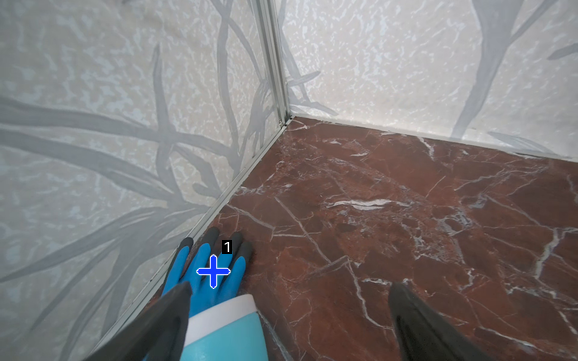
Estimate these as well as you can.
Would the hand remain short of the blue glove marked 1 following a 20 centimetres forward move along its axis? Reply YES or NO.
NO
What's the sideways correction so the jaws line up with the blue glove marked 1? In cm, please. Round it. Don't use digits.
ten centimetres left
